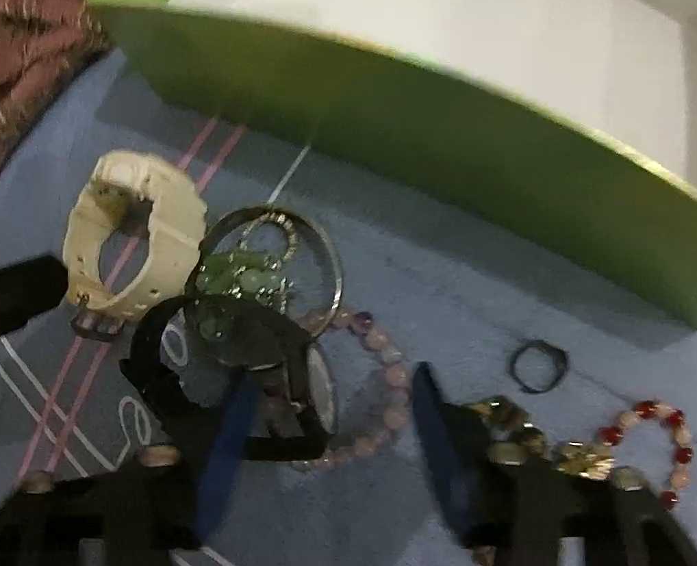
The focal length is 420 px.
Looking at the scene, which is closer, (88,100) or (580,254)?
(580,254)

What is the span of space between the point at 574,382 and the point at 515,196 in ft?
0.241

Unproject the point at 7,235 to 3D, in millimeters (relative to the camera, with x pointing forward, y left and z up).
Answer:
(171, 182, 24)

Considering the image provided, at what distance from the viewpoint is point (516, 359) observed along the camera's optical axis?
5.68 inches

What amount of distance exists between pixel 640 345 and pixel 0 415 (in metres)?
0.298

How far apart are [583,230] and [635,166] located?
1.74 inches

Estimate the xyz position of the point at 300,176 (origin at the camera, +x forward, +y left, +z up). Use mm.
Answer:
(164, 19, 43)

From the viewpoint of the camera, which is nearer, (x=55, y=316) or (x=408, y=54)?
(x=408, y=54)

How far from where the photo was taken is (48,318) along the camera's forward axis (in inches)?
6.30

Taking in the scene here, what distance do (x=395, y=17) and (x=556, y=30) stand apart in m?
0.085

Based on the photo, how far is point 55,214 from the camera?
170 mm

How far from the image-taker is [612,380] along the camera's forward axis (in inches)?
5.47

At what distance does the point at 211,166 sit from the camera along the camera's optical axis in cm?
16.8

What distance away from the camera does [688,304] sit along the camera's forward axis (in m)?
0.131

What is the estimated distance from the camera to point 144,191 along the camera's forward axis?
0.128 m

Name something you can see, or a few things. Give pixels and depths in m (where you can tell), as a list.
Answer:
- black watch (296, 446): 0.127 m
- white watch (135, 239): 0.164 m
- red bead bracelet (655, 438)
- empty green box (450, 130): 0.116 m
- pale pink bead bracelet (381, 369)
- brown bead bracelet (518, 431)

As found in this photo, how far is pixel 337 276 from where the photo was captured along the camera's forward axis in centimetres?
15.5
